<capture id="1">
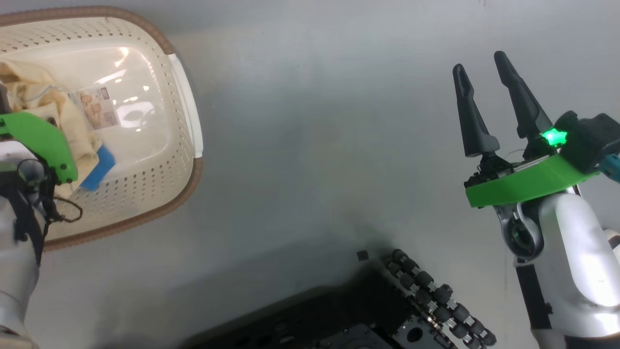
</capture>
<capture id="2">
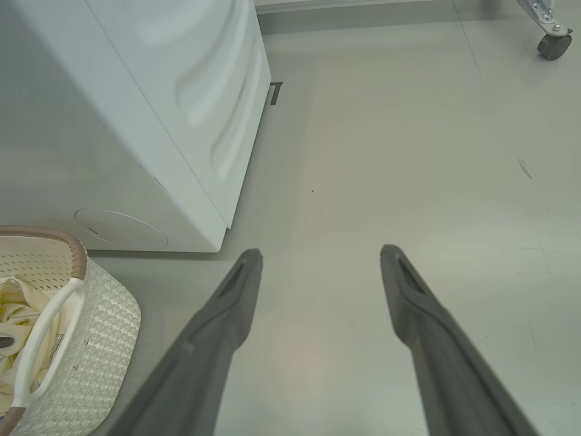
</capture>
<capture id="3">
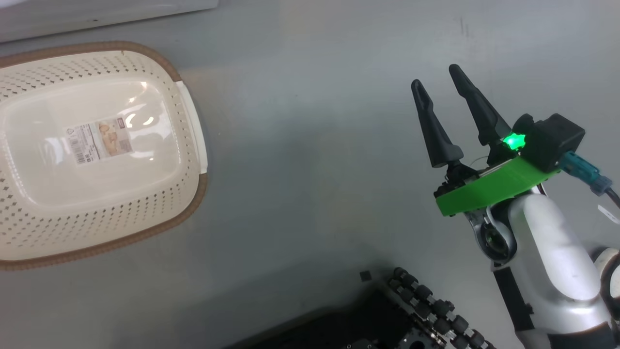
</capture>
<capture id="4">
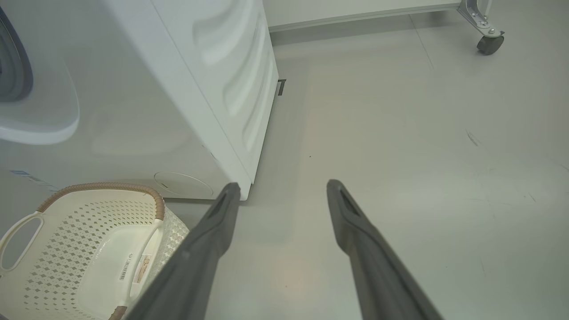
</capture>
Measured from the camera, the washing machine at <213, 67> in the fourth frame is 31.9 cm away.
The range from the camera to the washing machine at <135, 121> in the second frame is 27.6 cm.
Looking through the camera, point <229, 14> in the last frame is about 36.3 cm away.
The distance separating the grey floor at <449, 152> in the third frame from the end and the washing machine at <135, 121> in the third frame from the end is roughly 46.6 cm.
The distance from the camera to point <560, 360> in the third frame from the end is 29.9 cm.
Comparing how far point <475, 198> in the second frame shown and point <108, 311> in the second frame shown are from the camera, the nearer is point <108, 311> in the second frame shown.
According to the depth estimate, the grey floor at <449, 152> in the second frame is 49.0 cm from the camera.
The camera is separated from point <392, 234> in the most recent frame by 38.2 cm.
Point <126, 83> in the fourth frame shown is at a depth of 22.8 cm.
